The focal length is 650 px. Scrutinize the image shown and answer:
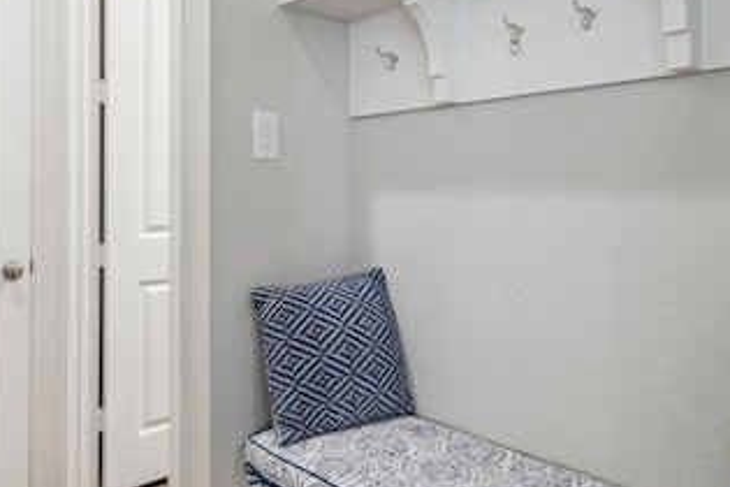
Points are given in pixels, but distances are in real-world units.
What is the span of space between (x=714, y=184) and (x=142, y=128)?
5.88 ft

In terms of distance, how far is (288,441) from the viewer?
1.43 meters

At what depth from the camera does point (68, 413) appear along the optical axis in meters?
2.16

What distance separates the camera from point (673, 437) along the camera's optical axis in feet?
4.02

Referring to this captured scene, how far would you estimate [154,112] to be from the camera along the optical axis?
2252 mm

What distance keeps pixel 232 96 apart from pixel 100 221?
1.00 m

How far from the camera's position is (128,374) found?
2.29 metres

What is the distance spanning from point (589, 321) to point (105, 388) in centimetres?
164

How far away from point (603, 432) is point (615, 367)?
0.13m

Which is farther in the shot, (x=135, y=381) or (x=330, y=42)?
(x=135, y=381)

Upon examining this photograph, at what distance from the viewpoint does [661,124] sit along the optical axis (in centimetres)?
119

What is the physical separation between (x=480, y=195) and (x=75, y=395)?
1533 mm

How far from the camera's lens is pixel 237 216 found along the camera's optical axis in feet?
4.80

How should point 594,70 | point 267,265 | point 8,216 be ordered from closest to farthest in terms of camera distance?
1. point 594,70
2. point 267,265
3. point 8,216

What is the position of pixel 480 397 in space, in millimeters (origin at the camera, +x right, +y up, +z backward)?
(248, -331, -1517)

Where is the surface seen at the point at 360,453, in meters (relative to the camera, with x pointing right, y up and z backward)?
(-0.02, -0.42, -1.39)

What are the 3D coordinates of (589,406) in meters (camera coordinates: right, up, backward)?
(0.42, -0.30, -1.33)

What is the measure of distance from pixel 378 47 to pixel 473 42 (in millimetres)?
270

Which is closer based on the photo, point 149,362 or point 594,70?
point 594,70

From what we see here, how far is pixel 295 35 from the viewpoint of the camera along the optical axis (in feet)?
5.09

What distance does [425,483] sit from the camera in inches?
50.3

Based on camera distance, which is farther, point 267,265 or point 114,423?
point 114,423

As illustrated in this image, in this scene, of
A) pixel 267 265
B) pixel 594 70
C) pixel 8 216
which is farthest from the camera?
pixel 8 216
